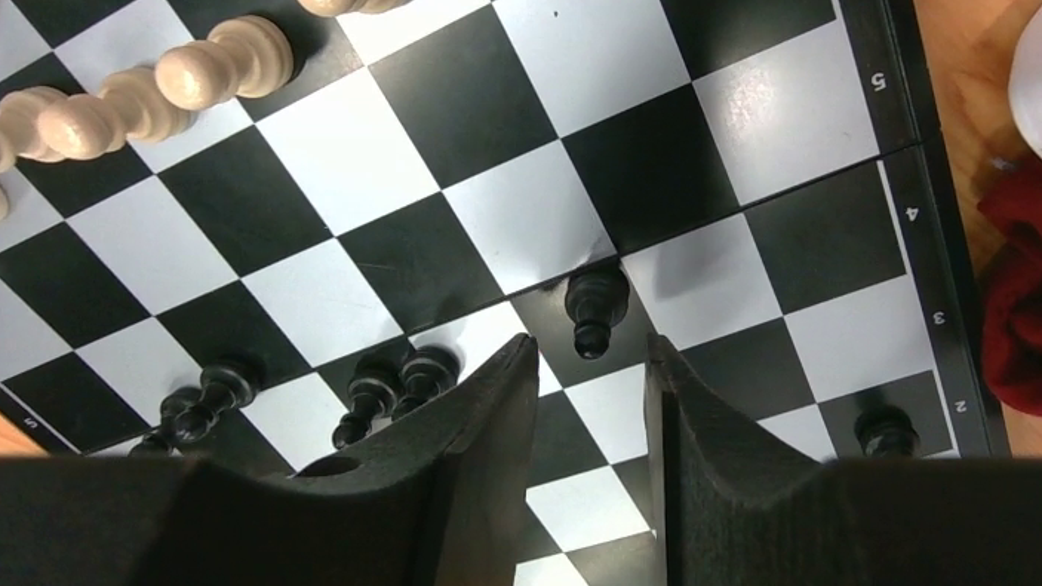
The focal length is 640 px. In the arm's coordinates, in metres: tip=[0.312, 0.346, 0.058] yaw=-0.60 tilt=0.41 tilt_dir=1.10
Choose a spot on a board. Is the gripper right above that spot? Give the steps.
Board: at (437, 104)
Spot straight below the gripper: (590, 340)
Gap right in the picture ≈ -0.034 m
Gap up in the picture ≈ 0.052 m
Picture right, in the arm's axes = (cos(yaw), sin(yaw)) = (cos(-0.60), sin(-0.60)) = (0.825, -0.565)
Picture up, in the arm's axes = (-sin(yaw), cos(yaw)) = (0.565, 0.825)
Move = gap right * picture right + gap up * picture up = -0.034 * (0.825, -0.565) + 0.052 * (0.565, 0.825) = (0.001, 0.062) m
New position = tip + move = (0.312, 0.346) + (0.001, 0.062) = (0.313, 0.408) m
Distance to move = sqrt(0.001^2 + 0.062^2) = 0.062 m
Lined up (within 0.02 m)? 0.062 >= 0.02, so no
